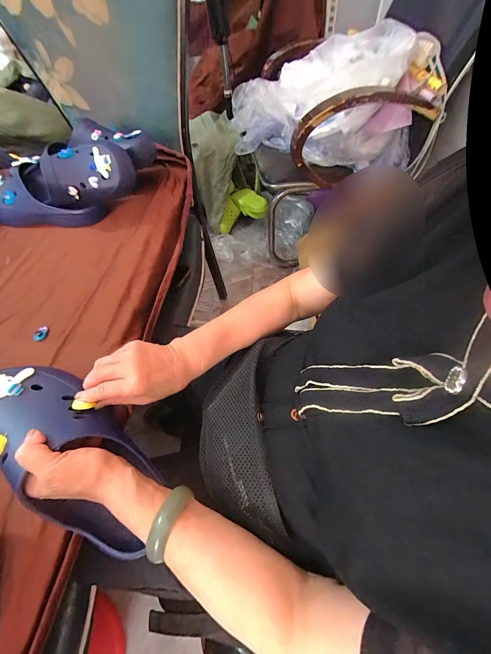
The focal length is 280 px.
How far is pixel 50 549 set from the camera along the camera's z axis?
0.31 meters

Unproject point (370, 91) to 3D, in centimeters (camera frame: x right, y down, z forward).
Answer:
(34.5, -65.0, 76.2)

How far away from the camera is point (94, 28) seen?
23.01 inches

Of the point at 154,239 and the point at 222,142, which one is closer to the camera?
the point at 154,239

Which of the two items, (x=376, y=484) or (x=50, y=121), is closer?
(x=376, y=484)

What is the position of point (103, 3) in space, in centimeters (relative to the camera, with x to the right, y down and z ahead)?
(-29.9, -68.1, 58.3)

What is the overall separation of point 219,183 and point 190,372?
124.6 cm

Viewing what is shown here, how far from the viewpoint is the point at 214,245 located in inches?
57.83

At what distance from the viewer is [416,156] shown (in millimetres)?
956

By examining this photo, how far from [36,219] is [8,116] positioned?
645 millimetres

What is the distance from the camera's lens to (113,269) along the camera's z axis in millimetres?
524

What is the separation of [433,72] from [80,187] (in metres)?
1.03

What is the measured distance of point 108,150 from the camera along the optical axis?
0.51 m

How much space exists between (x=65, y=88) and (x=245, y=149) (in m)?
0.60

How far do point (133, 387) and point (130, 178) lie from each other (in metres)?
0.45

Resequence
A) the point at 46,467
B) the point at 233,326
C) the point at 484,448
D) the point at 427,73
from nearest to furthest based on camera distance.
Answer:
the point at 484,448 → the point at 46,467 → the point at 233,326 → the point at 427,73

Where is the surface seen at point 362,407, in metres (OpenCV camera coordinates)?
(0.089, 0.062, 0.212)

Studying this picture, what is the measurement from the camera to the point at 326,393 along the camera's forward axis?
23.6 centimetres

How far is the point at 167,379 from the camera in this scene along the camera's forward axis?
0.32 meters

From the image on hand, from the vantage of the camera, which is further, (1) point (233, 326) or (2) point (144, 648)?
(2) point (144, 648)

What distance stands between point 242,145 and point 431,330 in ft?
3.68

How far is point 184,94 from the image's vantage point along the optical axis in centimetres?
70.5

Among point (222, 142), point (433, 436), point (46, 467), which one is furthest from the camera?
point (222, 142)
